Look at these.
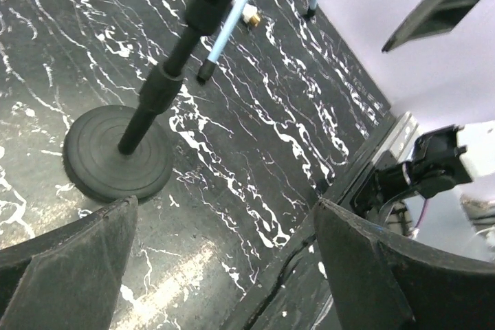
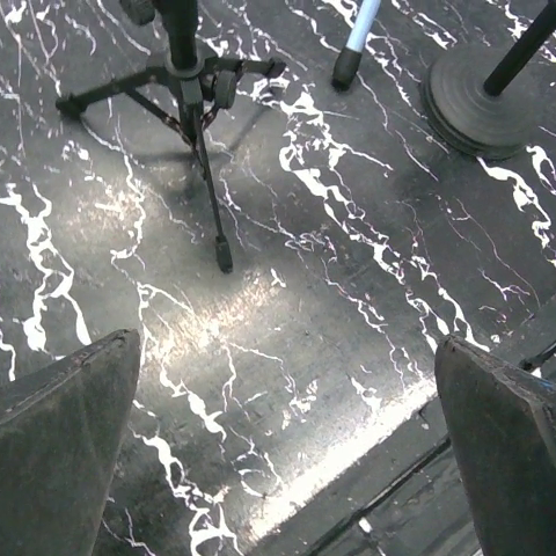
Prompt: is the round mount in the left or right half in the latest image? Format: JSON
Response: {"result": "right"}

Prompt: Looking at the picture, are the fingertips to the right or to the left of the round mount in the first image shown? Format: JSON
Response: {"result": "right"}

